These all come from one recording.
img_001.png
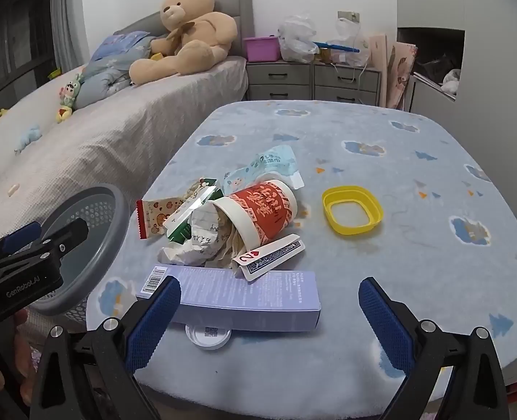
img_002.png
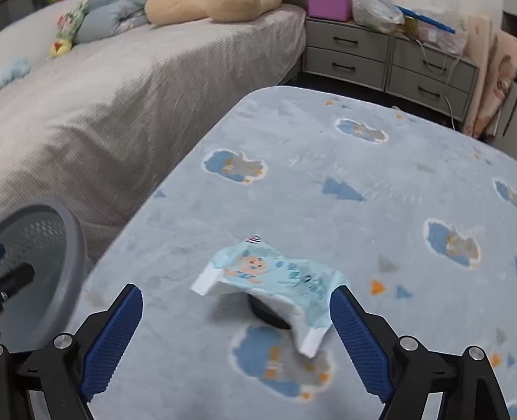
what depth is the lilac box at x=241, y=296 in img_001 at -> 16.0 centimeters
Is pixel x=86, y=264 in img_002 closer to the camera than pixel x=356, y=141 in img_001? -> Yes
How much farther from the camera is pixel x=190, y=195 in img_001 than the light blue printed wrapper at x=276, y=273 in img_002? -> 10.4 centimeters
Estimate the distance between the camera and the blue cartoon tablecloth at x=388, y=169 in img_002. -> 33.1 centimeters
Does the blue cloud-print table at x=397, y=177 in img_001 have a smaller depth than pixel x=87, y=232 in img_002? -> Yes
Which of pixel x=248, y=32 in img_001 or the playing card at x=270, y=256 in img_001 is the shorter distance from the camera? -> The playing card at x=270, y=256 in img_001
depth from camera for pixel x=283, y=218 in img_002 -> 28.4 centimeters
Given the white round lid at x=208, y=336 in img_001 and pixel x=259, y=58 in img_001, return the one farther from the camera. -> Pixel x=259, y=58 in img_001
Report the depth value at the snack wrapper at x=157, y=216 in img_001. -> 26.1 centimeters
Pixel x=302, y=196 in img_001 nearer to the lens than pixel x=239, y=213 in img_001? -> No
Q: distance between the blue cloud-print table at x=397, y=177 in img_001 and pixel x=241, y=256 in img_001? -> 28.6 centimeters
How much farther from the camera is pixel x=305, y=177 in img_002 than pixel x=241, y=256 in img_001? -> 14.7 centimeters
